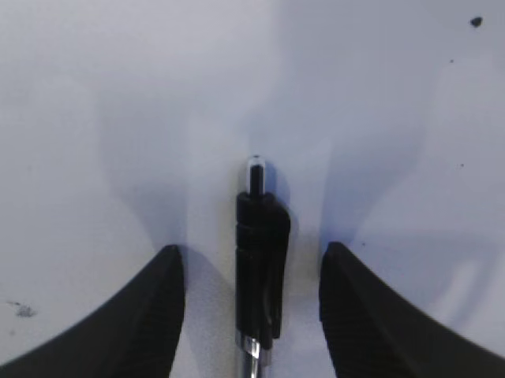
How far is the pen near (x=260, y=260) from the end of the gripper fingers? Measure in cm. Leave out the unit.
1.0

